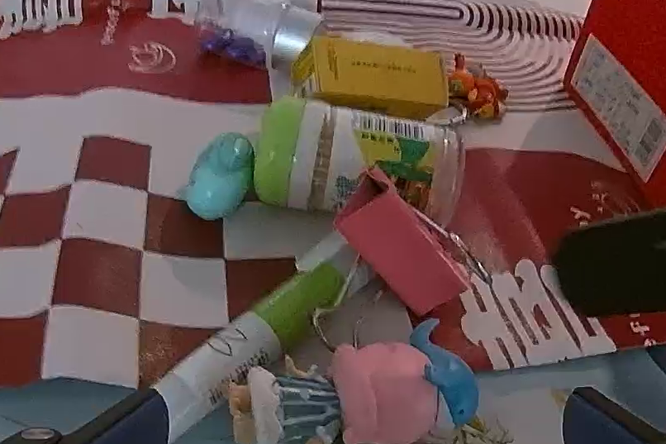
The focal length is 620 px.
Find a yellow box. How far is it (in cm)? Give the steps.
Location: (394, 81)
Edge pixels: (294, 64), (447, 89)
Size in the image = √((447 - 294)² + (89 - 64)²) = 155 px
Real size ≈ 7.7 cm
Distance from the camera = focal length × real size / size in the image = 620 × 7.7 / 155 = 30.8 cm
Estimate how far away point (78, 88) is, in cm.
29.1
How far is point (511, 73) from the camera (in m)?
0.388
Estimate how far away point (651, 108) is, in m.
0.310
